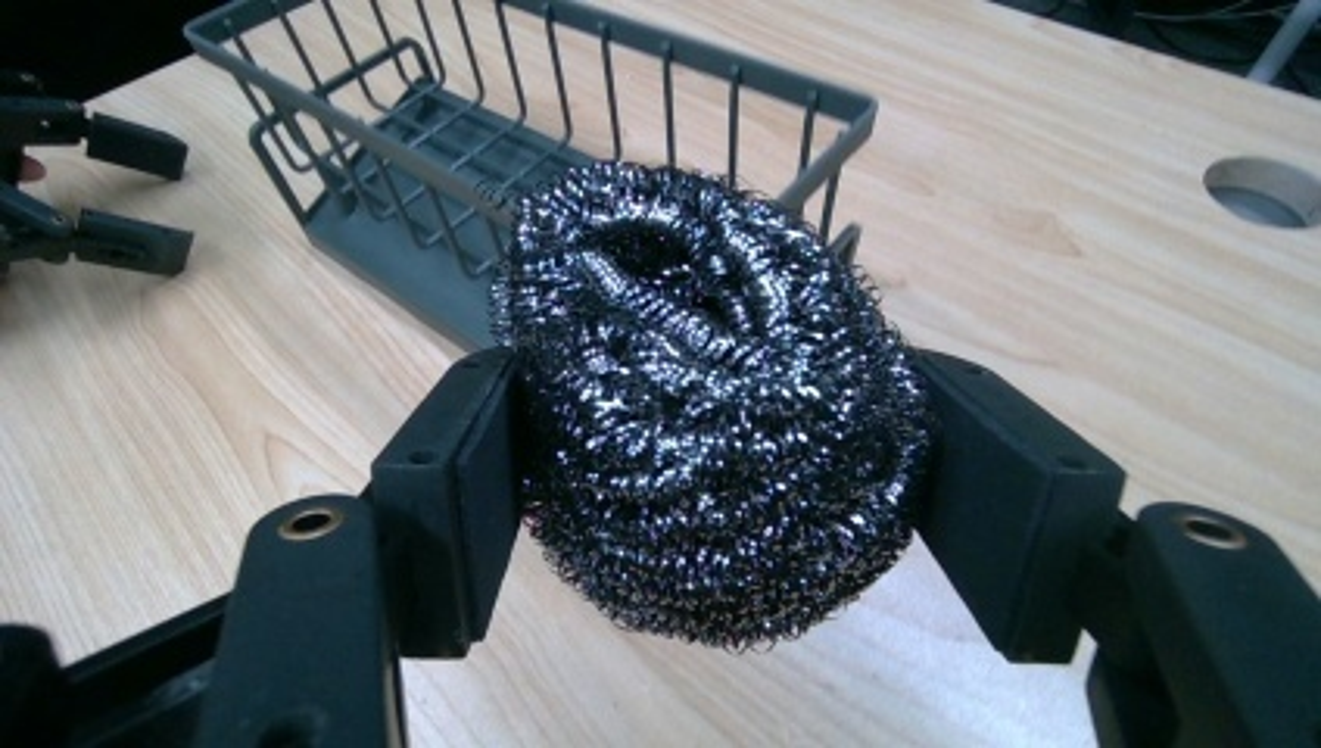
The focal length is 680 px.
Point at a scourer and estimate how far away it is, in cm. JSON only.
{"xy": [730, 437], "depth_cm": 7.4}
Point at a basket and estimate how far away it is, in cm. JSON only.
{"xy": [434, 101], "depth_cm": 31.4}
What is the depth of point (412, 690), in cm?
20.1
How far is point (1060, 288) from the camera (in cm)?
27.5
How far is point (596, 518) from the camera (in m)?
0.079
